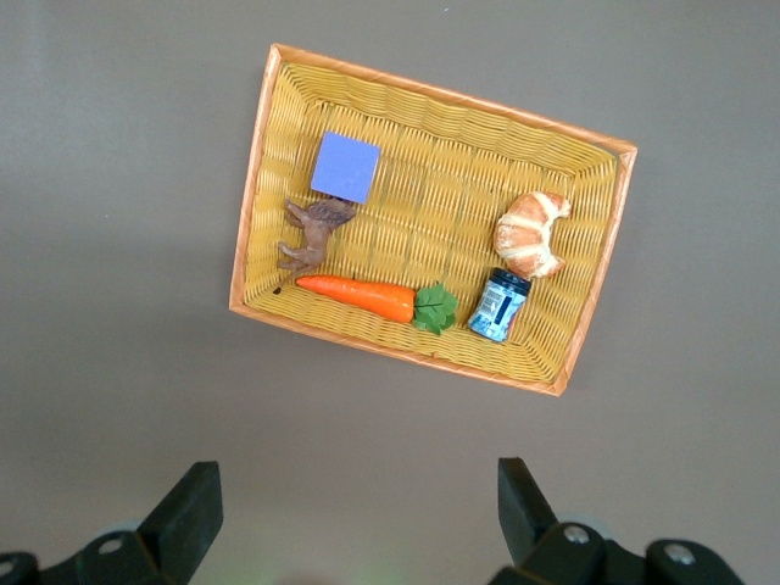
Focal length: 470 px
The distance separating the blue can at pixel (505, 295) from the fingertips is 394 mm.
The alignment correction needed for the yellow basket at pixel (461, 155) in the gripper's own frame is 94 mm right and 175 mm up.
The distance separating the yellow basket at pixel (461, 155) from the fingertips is 448 mm.
